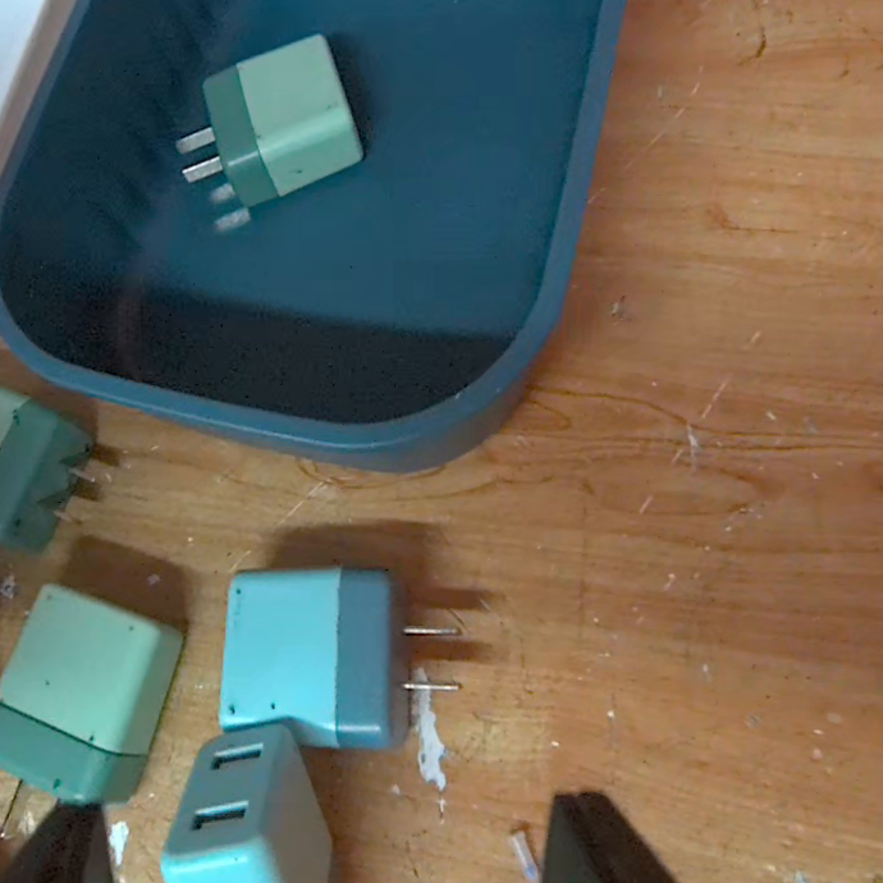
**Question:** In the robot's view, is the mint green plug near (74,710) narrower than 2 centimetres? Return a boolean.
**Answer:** False

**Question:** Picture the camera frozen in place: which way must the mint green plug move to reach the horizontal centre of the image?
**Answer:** Right

